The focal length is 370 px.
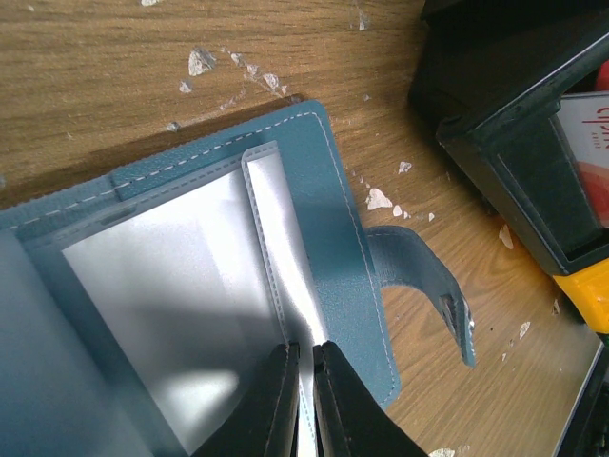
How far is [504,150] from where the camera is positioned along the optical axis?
104 millimetres

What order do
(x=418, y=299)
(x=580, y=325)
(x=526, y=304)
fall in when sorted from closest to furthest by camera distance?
(x=418, y=299)
(x=526, y=304)
(x=580, y=325)

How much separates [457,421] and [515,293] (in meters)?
0.084

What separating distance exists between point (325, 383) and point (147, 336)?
0.117 feet

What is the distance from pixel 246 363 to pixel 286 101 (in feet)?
0.215

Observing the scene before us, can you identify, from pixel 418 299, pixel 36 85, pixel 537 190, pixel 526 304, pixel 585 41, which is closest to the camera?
pixel 36 85

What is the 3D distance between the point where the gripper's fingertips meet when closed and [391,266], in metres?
0.042

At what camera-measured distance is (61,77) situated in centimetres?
6.4

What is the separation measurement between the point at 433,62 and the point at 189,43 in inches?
3.41

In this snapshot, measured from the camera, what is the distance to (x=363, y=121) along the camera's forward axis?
11.7 centimetres

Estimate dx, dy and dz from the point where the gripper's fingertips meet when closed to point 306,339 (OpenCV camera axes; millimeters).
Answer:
(0, -7, 0)

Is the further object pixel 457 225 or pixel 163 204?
pixel 457 225

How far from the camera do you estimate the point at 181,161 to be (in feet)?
0.245

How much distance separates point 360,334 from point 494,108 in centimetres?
7.2

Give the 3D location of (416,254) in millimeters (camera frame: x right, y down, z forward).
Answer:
(33, 6, 108)

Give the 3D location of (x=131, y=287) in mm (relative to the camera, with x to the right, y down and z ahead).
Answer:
(-31, 10, 68)

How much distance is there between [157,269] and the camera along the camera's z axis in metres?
0.071

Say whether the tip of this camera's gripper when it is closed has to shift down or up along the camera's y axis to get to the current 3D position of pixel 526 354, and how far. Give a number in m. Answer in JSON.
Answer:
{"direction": "down", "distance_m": 0.044}

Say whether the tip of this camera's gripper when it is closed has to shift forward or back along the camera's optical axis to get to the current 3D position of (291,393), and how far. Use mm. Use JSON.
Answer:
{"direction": "back", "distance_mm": 22}

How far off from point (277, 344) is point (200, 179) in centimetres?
4.3

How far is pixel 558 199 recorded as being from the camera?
0.131 m

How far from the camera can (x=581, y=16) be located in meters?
0.088

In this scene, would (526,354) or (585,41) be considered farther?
(526,354)

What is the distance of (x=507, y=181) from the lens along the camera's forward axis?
0.113m

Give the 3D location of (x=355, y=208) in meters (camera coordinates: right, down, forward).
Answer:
(0.015, -0.007, 0.108)

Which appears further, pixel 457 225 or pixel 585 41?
pixel 457 225

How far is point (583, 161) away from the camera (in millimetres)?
121
